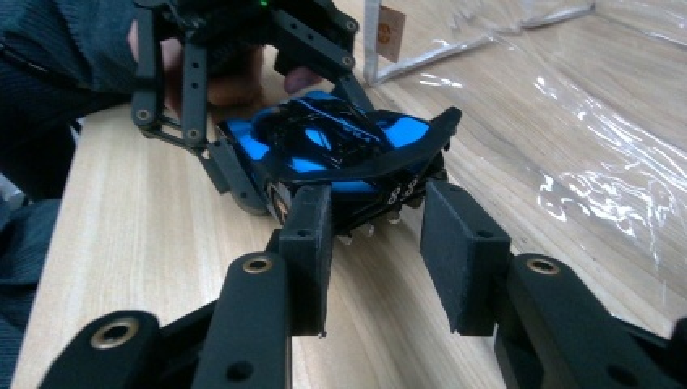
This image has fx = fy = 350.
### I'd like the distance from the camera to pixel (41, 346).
Around 152 millimetres.

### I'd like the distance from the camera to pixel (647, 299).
Around 128 millimetres.

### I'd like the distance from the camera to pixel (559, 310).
Around 56 millimetres.

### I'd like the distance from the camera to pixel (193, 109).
Around 161 millimetres.

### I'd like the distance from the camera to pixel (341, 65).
Around 189 millimetres.

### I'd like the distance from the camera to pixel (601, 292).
Around 132 millimetres.

